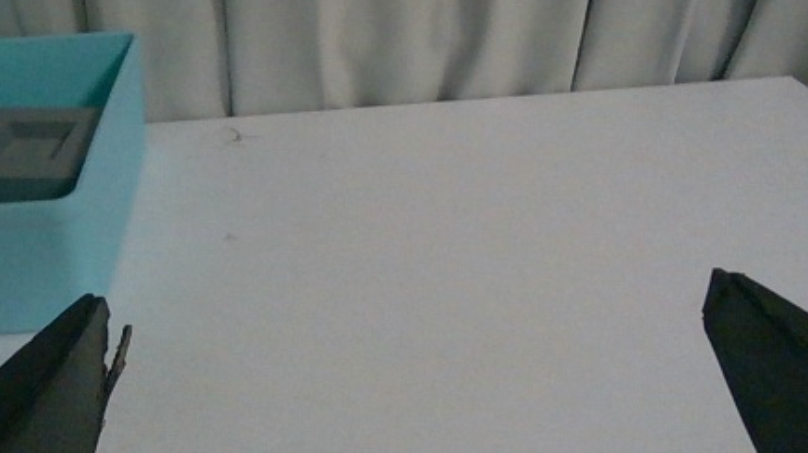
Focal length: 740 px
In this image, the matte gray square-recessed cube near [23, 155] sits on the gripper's left.
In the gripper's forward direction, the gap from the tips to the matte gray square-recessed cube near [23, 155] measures 34.0 centimeters.
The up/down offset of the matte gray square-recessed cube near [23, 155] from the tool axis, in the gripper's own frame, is 18.7 centimeters down.
